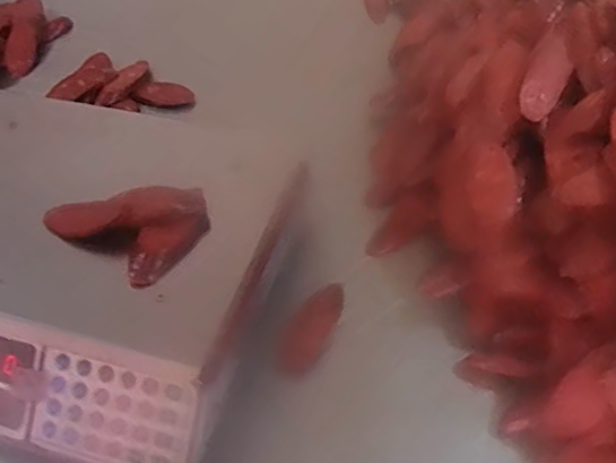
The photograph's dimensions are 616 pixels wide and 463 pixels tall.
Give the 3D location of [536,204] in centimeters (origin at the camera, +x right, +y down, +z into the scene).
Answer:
(19.1, -2.3, 54.4)

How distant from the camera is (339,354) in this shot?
0.605m

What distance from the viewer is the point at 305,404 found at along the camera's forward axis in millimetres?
573

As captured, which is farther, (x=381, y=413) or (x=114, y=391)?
(x=381, y=413)

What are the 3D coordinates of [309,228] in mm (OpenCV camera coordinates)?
(1, -4, 679)

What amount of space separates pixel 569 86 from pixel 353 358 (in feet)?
1.004

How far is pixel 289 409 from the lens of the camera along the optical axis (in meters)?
0.568

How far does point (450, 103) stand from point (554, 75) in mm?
95

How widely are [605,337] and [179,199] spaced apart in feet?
1.184

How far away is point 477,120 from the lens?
1.913ft

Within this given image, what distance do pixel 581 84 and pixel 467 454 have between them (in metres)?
0.326

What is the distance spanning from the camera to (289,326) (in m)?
0.609

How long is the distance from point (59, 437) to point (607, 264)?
1.485 ft

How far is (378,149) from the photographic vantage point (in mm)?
729

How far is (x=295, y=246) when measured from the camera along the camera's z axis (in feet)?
2.170

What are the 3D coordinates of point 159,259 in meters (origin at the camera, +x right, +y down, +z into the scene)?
(-0.122, 0.023, 0.533)

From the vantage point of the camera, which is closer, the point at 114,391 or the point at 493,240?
the point at 114,391

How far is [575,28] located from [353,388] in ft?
1.218

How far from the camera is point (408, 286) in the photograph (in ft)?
2.121

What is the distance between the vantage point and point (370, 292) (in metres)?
0.646

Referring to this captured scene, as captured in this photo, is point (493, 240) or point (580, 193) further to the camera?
point (493, 240)

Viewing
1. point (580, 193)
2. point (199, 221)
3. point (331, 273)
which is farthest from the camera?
point (331, 273)

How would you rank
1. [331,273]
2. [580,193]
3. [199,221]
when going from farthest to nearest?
[331,273] → [199,221] → [580,193]
